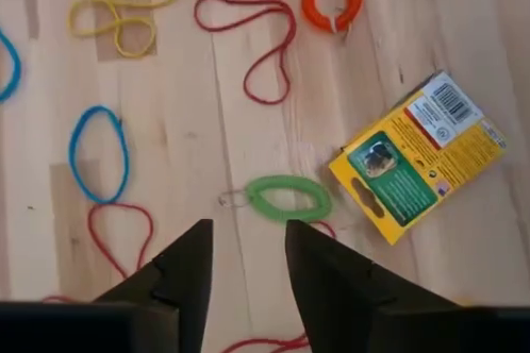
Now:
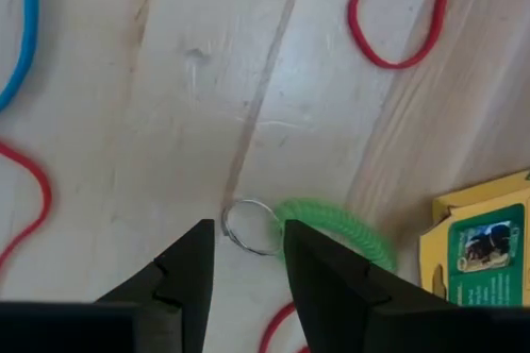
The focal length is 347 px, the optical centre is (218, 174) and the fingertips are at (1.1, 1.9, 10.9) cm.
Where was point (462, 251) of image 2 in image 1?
[364, 166]
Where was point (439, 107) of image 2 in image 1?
[312, 108]
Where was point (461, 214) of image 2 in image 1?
[349, 148]
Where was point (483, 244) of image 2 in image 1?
[374, 158]
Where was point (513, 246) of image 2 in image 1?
[393, 152]
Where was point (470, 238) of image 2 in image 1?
[364, 158]
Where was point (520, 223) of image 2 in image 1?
[388, 140]
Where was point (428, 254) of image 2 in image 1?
[341, 173]
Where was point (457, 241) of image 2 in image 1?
[358, 163]
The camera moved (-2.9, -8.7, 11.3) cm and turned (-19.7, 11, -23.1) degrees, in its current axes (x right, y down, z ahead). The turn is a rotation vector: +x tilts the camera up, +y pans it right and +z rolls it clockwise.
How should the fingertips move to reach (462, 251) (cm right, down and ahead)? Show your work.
In image 1: (364, 166)
Lens distortion: small
With the camera's turn undone = (364, 166) rotated by (19.7, -11, 23.1) degrees = (311, 94)
Shift in y = 94 - 251 = -157 px
Pixels from centre = 94 - 174 = -80 px
Depth = (focal length * move down - pixels from centre * move ahead) / shift = (347 * (-8.7) - (-80) * 11.3) / (-157) = (-3018.9 - (-904)) / (-157) = -2114.9 / (-157) = 13.5 cm
Right of the camera = (x - centre x) * depth / focal length = (462 - 218) * 13.5 / 347 = 9.5 cm
Down from the camera = (y - centre y) * depth / focal length = (251 - 174) * 13.5 / 347 = 3.0 cm
From the fingertips = (right, down, depth) - fingertips = (9.5, 3.0, 13.5) - (1.1, 1.9, 10.9) = (8.4, 1.1, 2.6) cm
Between the fingers? no
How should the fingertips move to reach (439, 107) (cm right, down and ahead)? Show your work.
In image 1: (312, 108)
Lens distortion: small
With the camera's turn undone = (312, 108) rotated by (19.7, -11, 23.1) degrees = (295, 14)
Shift in x = 295 - 439 = -144 px
Pixels from centre = 295 - 218 = 77 px
Depth = (focal length * move right - pixels from centre * move ahead) / shift = (347 * (-2.9) - 77 * 11.3) / (-144) = (-1006.3 - 870.1) / (-144) = -1876.4 / (-144) = 13.0 cm
Right of the camera = (x - centre x) * depth / focal length = (439 - 218) * 13.0 / 347 = 8.3 cm
Down from the camera = (y - centre y) * depth / focal length = (107 - 174) * 13.0 / 347 = -2.5 cm
From the fingertips = (right, down, depth) - fingertips = (8.3, -2.5, 13.0) - (1.1, 1.9, 10.9) = (7.2, -4.4, 2.1) cm
Between the fingers? no
